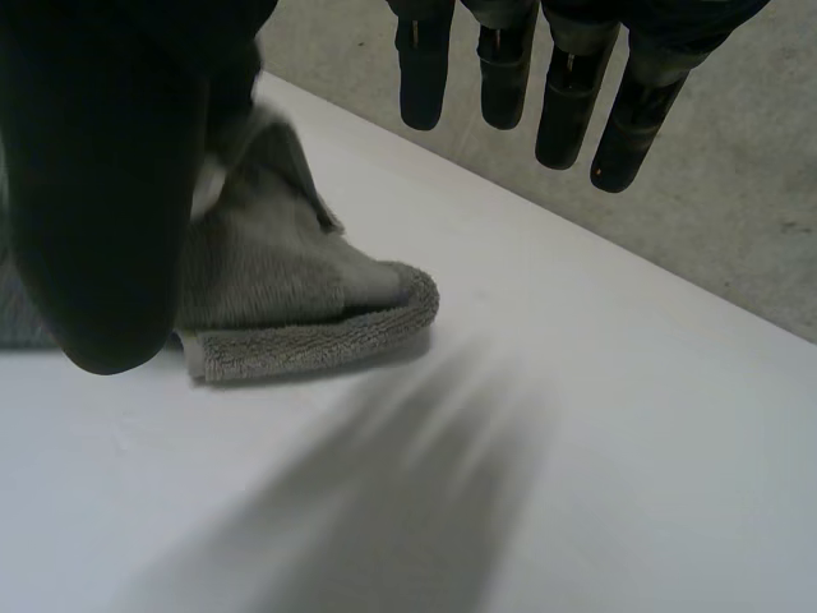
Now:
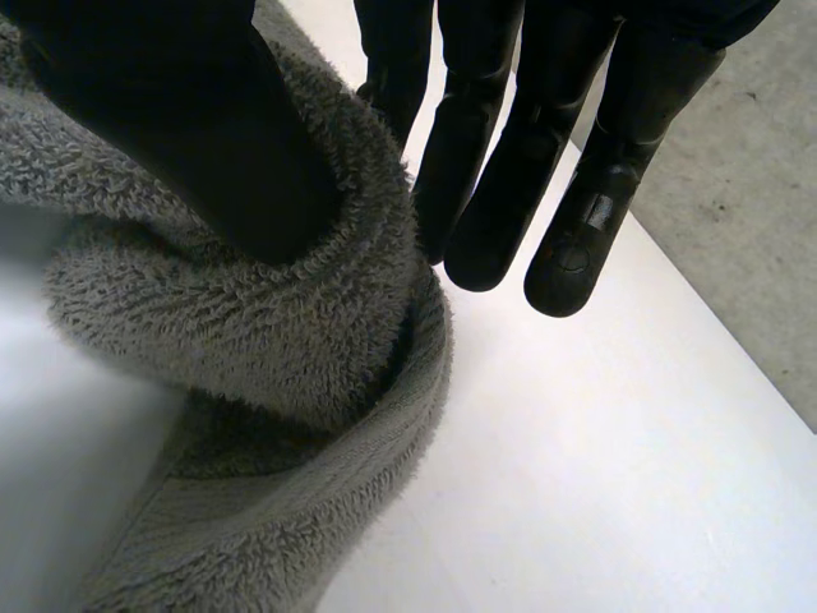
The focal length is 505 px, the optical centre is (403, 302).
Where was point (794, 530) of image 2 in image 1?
[787, 409]
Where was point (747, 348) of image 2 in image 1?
[689, 277]
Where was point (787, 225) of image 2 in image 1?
[668, 168]
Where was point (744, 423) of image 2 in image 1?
[710, 339]
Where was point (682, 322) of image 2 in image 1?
[622, 278]
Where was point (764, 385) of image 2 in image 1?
[715, 302]
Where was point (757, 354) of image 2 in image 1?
[699, 279]
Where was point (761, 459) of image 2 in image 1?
[735, 362]
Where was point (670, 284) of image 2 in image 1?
[601, 252]
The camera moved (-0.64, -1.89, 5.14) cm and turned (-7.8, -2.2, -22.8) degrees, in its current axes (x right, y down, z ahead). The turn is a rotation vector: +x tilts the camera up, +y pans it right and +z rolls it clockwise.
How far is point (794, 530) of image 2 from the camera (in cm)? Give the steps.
In image 1: (787, 409)
Lens distortion: small
With the camera's turn undone = (787, 409) rotated by (7.8, 2.2, 22.8) degrees = (744, 484)
Shift in x = 744 - 794 = -50 px
Pixels from centre = 744 - 403 = 341 px
Depth = (focal length * move right - pixels from centre * move ahead) / shift = (505 * (-0.64) - 341 * 5.14) / (-50) = (-323.2 - 1752.74) / (-50) = -2075.94 / (-50) = 41.5 cm
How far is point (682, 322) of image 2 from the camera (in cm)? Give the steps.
In image 1: (622, 278)
Lens distortion: small
With the camera's turn undone = (622, 278) rotated by (7.8, 2.2, 22.8) degrees = (651, 302)
Shift in x = 651 - 682 = -31 px
Pixels from centre = 651 - 403 = 248 px
Depth = (focal length * move right - pixels from centre * move ahead) / shift = (505 * (-0.64) - 248 * 5.14) / (-31) = (-323.2 - 1274.72) / (-31) = -1597.92 / (-31) = 51.5 cm
